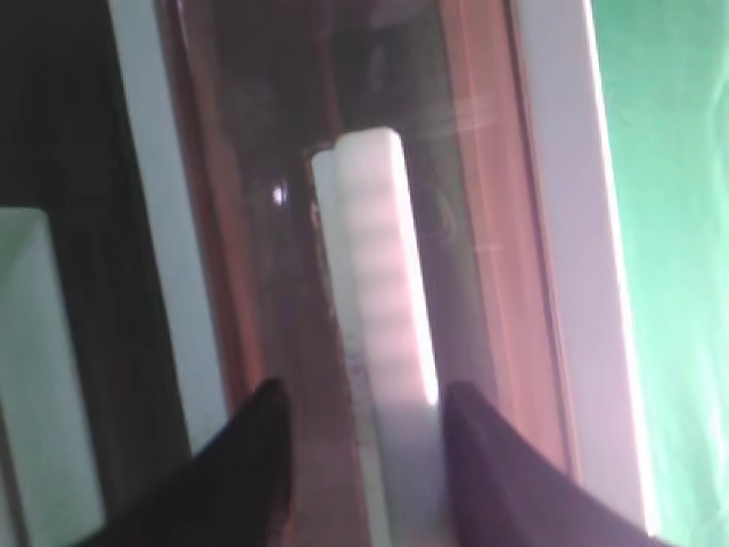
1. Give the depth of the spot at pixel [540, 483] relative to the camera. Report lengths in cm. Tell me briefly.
The camera is 7.9 cm from the spot at pixel [540, 483].
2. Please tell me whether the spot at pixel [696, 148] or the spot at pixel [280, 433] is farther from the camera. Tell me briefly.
The more distant is the spot at pixel [696, 148].
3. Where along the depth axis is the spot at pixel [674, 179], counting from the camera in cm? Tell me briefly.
33.4 cm, roughly.
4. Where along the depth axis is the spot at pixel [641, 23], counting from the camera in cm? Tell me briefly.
I'd say 32.5 cm.
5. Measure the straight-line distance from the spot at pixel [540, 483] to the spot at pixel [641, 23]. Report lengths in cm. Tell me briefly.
~32.5 cm
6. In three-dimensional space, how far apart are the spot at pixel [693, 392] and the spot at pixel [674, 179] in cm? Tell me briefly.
13.3 cm or so.
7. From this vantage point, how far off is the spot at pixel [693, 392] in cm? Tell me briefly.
I'd estimate 35.0 cm.
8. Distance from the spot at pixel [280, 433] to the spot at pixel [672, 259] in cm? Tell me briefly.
About 31.3 cm.
